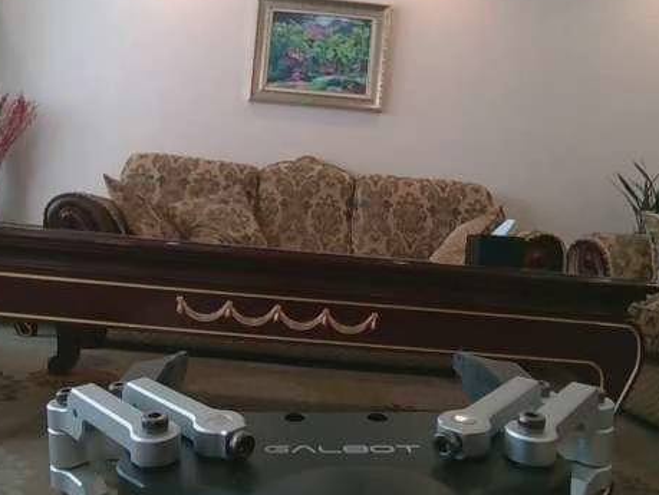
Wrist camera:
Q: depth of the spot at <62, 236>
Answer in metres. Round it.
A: 1.19 metres.
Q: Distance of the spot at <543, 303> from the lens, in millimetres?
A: 1302 millimetres.
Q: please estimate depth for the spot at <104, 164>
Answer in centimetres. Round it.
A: 327 centimetres.
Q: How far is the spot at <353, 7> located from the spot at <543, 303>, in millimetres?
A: 2609 millimetres.
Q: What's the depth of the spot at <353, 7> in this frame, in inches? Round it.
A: 132 inches.
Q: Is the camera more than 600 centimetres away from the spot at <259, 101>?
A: No.
